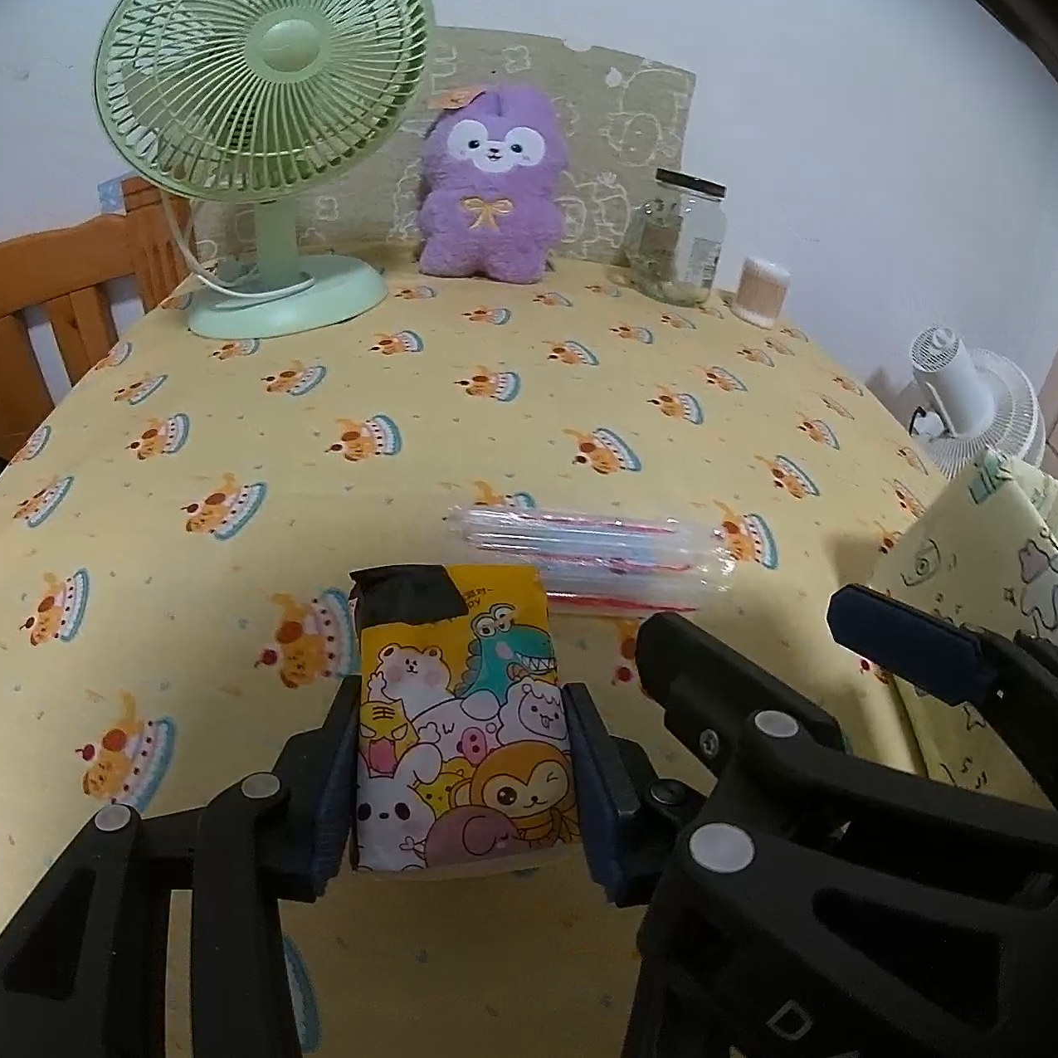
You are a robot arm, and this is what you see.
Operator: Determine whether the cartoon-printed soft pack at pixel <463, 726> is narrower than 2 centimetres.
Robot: no
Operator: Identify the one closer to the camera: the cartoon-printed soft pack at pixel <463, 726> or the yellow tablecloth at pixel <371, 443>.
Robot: Looks like the cartoon-printed soft pack.
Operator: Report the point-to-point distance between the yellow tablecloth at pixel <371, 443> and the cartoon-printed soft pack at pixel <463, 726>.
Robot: Roughly 17.2 centimetres.
